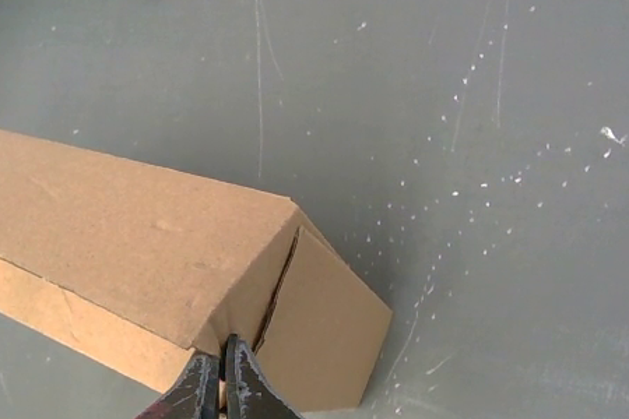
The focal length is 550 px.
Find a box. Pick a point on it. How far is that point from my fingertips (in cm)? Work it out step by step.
Where the fingertips would meet: at (225, 351), depth: about 14.9 cm
Box: at (132, 261), depth: about 15.4 cm
Ahead = object depth - fingertip depth = 15.4 - 14.9 = 0.5 cm
Right of the fingertips: about -2.6 cm
Down from the fingertips: about -2.4 cm
Total distance = sqrt(ahead^2 + right^2 + down^2) = sqrt(0.5^2 + (-2.6)^2 + (-2.4)^2) = 3.6 cm
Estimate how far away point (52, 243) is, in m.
0.163
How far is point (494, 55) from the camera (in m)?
0.317
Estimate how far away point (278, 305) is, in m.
0.167
